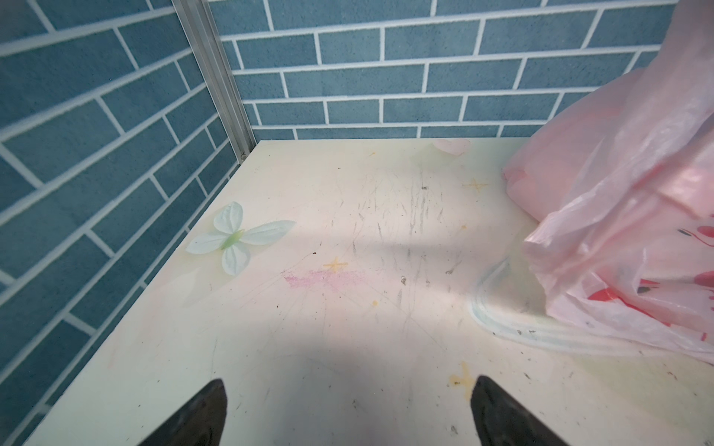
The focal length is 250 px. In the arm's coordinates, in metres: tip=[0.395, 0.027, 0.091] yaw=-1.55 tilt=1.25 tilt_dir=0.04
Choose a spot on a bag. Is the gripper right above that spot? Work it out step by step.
Bag: at (633, 166)
Spot straight below the gripper: (354, 437)
Offset right in the image ≈ 0.140 m
Offset up in the image ≈ 0.076 m
Image right, in the arm's axes = (cos(yaw), sin(yaw)) = (cos(-1.55), sin(-1.55)) = (0.021, -1.000)
Image up, in the arm's axes = (-sin(yaw), cos(yaw)) = (1.000, 0.021)
Move = offset right × image right + offset up × image up = 0.140 × (0.021, -1.000) + 0.076 × (1.000, 0.021) = (0.079, -0.138) m
Target = tip + move = (0.395, 0.027) + (0.079, -0.138) = (0.474, -0.111) m
Length of the move = √(0.079² + (-0.138)²) = 0.159 m
Lined up (within 0.02 m)? 0.159 ≥ 0.02, so no
